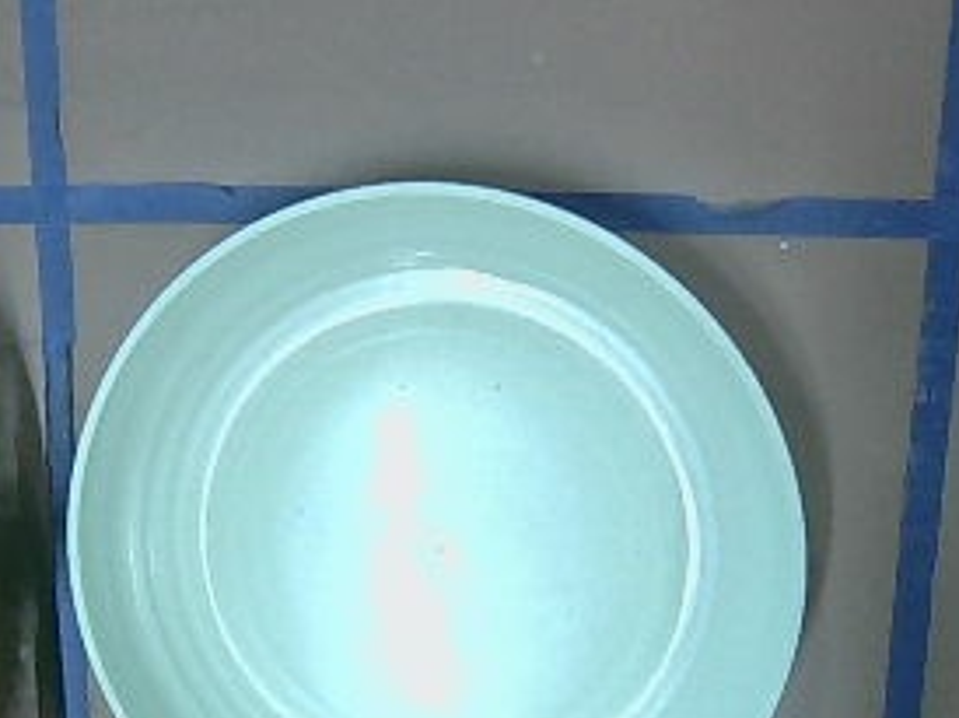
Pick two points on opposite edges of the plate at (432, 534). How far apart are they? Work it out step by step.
Actual size ≈ 19.6 cm
Edge pixels: (103, 382), (767, 715)
Apparent size = √((767 − 103)² + (715 − 382)²) = 743 px
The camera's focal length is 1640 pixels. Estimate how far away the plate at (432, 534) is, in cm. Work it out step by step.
Depth = focal length × actual size ÷ apparent size = 1640 × 19.6 ÷ 743 = 43.3 cm
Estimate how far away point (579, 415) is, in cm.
43.1
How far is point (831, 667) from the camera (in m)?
0.447
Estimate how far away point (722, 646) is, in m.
0.434
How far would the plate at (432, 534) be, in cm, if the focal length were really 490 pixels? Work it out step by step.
Depth = focal length × actual size ÷ apparent size = 490 × 19.6 ÷ 743 = 12.9 cm
